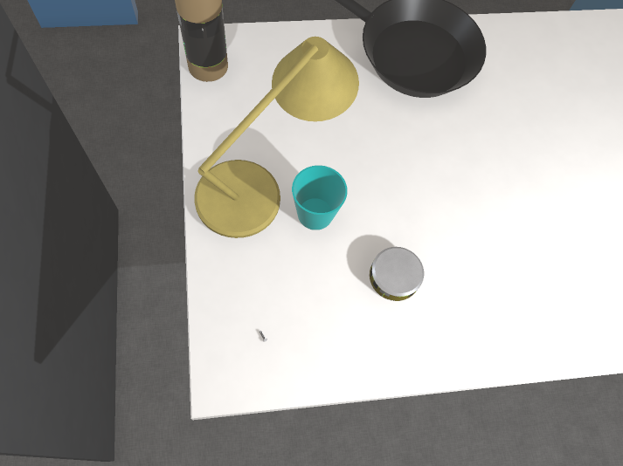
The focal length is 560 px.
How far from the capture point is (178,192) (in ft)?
6.146

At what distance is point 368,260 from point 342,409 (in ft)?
2.747

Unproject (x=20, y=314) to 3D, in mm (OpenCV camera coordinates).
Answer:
(-522, 147, 1001)

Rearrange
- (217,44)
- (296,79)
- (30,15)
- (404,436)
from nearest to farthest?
(296,79) < (217,44) < (404,436) < (30,15)

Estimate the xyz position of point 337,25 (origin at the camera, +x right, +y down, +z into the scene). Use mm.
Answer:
(53, -419, 1139)

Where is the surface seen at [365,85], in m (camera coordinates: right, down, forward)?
(0.104, -0.285, 1.085)

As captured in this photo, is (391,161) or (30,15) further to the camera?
(30,15)

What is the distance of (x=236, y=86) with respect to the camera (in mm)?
1062

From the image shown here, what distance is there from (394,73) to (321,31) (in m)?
0.174

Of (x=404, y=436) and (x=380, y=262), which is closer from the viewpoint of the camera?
(x=380, y=262)

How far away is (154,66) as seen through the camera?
206.8 cm

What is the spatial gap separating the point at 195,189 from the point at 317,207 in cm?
21.4

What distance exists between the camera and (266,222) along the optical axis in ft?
3.078

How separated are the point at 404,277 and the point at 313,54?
14.60 inches

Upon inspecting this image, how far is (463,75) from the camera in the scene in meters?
1.102

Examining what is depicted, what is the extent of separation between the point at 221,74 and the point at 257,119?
0.384 ft

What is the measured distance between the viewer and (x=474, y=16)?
117.5 centimetres

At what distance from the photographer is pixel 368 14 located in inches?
43.20

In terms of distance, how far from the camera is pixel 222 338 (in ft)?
2.863

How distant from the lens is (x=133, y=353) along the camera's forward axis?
5.426 ft

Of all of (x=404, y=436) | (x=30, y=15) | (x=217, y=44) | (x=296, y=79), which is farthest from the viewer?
(x=30, y=15)

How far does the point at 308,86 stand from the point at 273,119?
20.2 centimetres

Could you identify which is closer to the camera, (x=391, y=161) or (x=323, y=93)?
(x=323, y=93)
